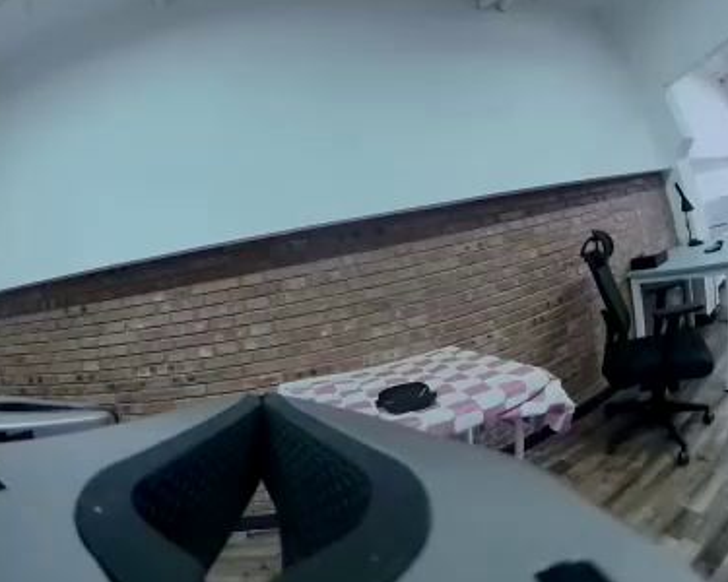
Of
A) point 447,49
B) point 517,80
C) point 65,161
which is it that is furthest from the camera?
point 517,80

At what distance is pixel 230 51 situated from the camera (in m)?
1.114

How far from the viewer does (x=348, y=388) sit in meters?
1.139

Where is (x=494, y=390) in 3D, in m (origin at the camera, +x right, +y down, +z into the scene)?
(0.395, 0.297, 0.890)

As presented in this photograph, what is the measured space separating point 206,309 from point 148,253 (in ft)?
1.217

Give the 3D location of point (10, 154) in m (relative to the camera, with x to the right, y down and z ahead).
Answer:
(-1.918, -0.743, 0.750)

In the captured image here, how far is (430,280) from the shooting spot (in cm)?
148.4

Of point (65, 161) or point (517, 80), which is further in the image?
point (517, 80)

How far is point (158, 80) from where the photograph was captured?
1.011 meters

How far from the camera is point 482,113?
4.820 ft

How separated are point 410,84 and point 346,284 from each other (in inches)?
43.16

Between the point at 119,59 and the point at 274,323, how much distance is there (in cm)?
172.9

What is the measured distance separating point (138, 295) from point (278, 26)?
1645 millimetres

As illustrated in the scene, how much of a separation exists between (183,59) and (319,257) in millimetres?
1294

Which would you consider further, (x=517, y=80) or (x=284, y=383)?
(x=517, y=80)

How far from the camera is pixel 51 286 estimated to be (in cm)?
96.9

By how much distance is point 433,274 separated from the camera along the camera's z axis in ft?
4.891

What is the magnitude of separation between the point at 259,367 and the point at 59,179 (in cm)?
140.8

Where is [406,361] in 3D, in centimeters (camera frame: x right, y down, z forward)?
(19.7, 31.9, 137.1)

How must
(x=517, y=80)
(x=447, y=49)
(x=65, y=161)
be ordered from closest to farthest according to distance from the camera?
(x=65, y=161)
(x=447, y=49)
(x=517, y=80)

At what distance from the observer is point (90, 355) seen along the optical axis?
1.035 meters

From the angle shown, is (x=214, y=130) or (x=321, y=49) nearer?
(x=214, y=130)

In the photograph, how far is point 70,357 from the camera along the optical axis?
1.002 m
